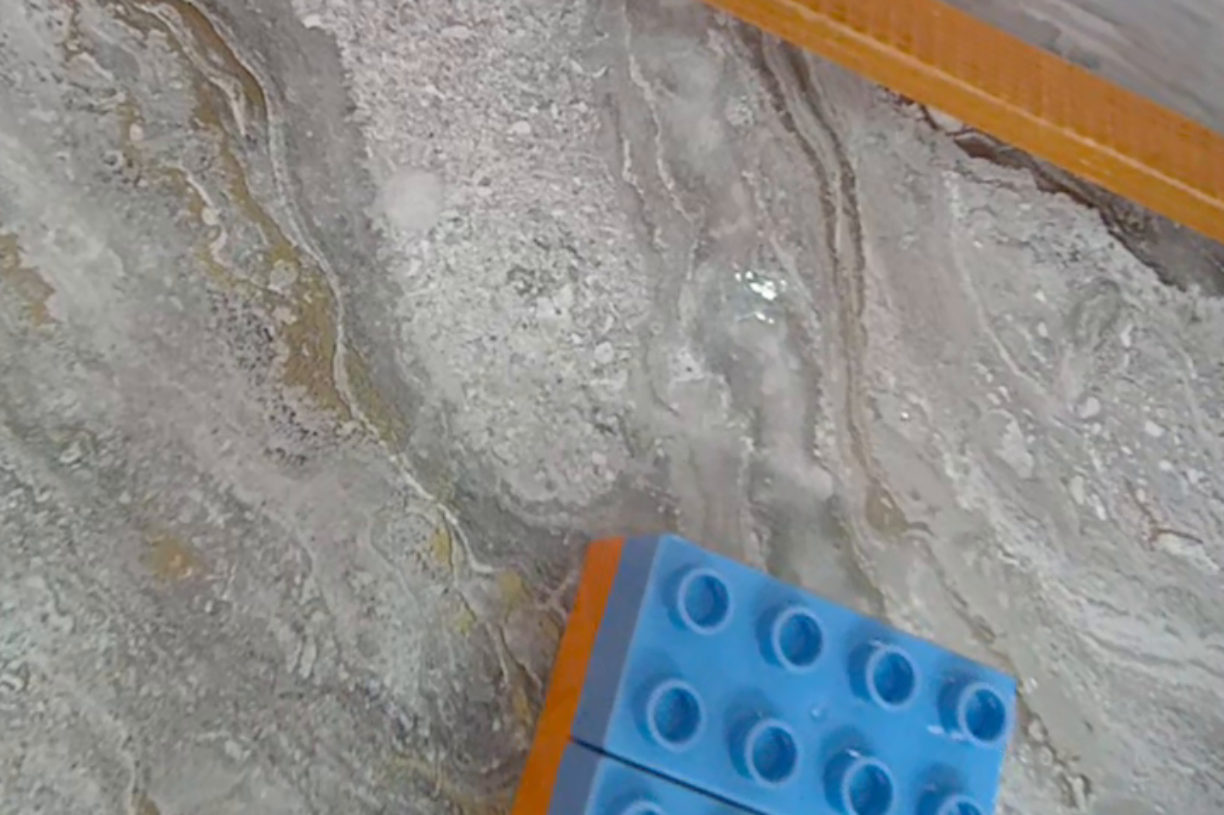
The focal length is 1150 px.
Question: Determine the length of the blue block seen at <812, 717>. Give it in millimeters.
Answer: 66

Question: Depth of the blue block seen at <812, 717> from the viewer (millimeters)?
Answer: 175

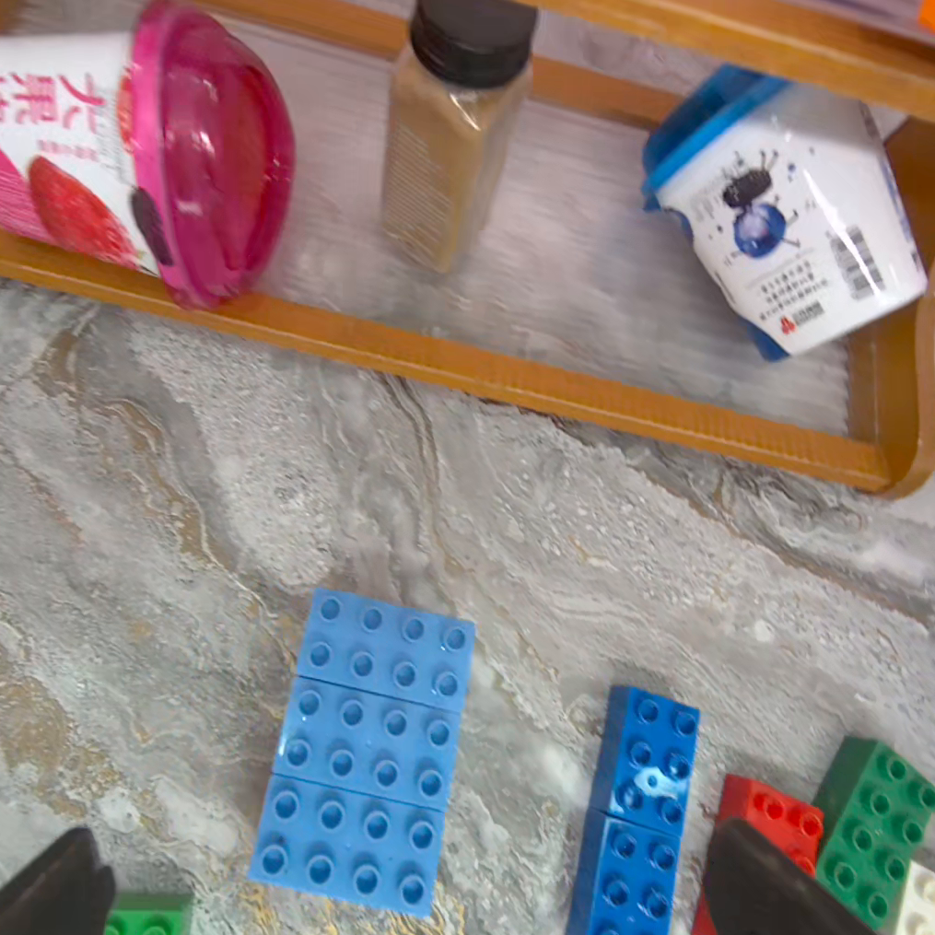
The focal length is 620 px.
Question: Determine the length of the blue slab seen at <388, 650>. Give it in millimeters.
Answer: 63

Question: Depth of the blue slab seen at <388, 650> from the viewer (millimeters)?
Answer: 231

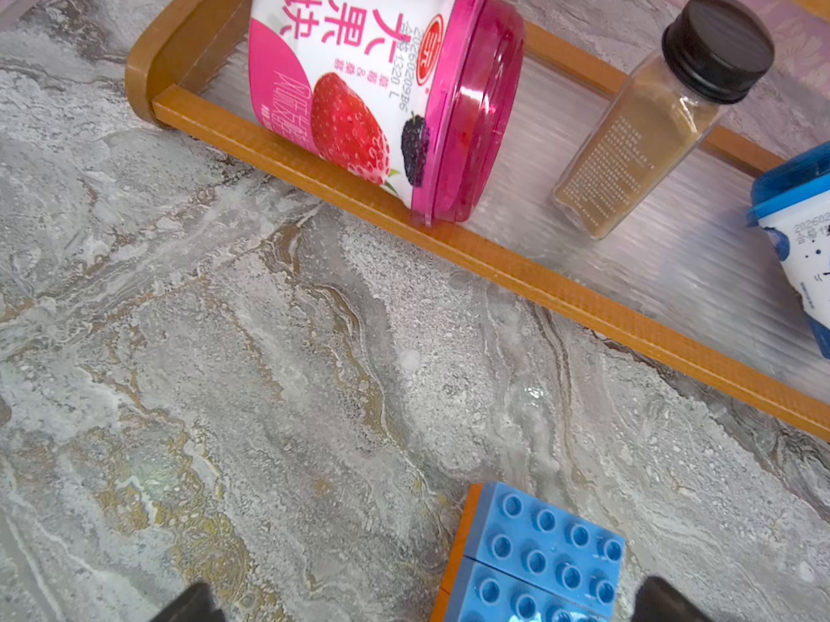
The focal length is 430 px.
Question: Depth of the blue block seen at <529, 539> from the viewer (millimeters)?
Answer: 182

